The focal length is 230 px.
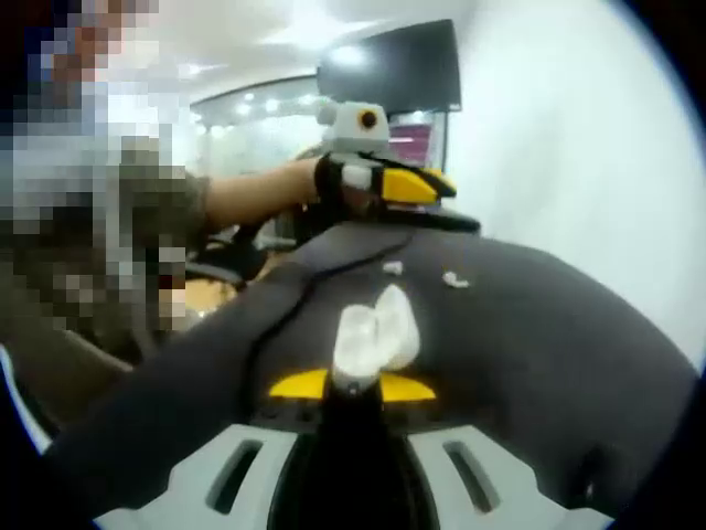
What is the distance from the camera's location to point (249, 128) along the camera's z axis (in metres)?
2.620

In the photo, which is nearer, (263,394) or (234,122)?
(263,394)

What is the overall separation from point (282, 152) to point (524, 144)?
2858 millimetres

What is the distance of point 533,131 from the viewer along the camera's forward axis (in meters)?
0.605

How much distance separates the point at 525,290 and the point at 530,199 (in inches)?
28.49

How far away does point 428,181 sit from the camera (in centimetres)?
20.9

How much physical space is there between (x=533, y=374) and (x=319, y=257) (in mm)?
291

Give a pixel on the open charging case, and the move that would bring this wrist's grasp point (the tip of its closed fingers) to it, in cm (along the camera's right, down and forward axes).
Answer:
(375,329), offset (0.0, -2.2, -0.8)

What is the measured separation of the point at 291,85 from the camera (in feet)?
7.929

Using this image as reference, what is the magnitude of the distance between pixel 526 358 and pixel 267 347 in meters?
0.189

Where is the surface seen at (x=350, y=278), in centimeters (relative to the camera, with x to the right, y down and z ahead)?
(-0.4, 1.3, 26.4)

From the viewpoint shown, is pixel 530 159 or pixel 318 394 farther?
pixel 530 159

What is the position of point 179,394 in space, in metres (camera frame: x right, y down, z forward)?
(-0.094, 0.069, 0.086)

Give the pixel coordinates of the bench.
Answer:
(552, 331)

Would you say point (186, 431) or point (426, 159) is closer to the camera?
point (186, 431)

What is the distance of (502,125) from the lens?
866 mm

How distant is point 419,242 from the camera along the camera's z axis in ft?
1.580

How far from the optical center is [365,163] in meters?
0.213

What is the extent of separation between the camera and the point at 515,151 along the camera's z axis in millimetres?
786
